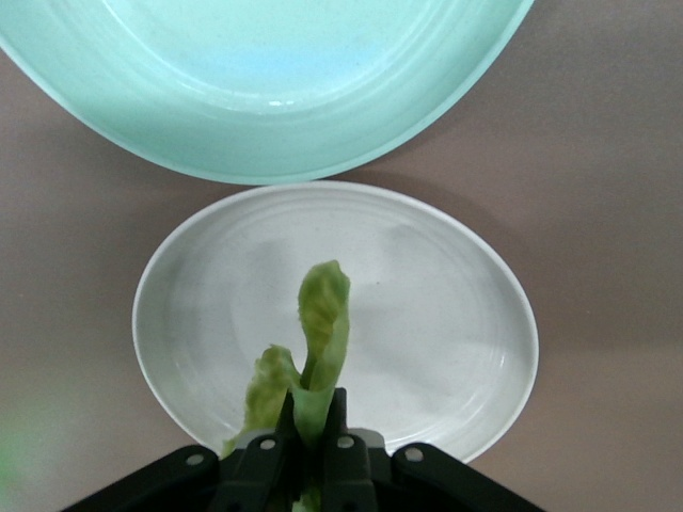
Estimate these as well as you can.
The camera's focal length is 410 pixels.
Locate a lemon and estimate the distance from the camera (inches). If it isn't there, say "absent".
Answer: absent
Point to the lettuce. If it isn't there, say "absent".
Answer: <322, 320>
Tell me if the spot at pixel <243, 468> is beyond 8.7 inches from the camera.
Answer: no
